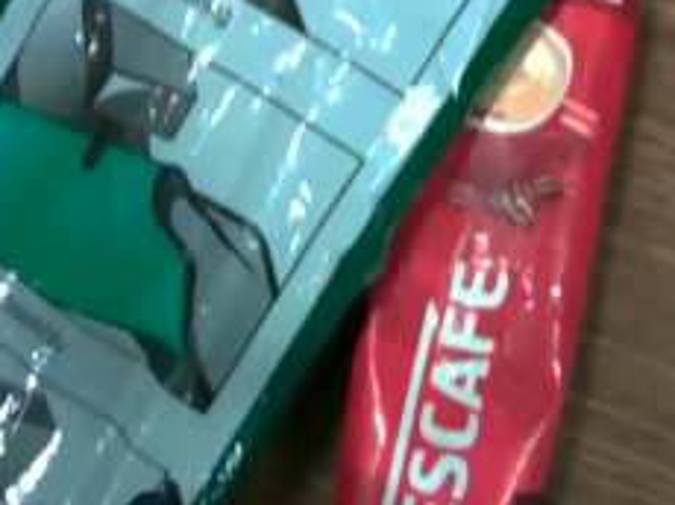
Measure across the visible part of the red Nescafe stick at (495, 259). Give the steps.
Physical size ~ 2.6 cm
Edge pixels: (404, 234), (587, 285)
Apparent size = sqrt((587 - 404)**2 + (285 - 234)**2) = 190 px
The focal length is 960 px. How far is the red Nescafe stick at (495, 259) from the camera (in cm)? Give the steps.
Distance from the camera = focal length * physical size / apparent size = 960 * 2.6 / 190 = 13.1 cm
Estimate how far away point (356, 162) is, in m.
0.13
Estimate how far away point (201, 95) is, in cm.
12.7
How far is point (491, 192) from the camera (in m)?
0.13
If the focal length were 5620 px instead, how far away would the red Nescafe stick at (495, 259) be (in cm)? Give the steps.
Distance from the camera = focal length * physical size / apparent size = 5620 * 2.6 / 190 = 76.9 cm
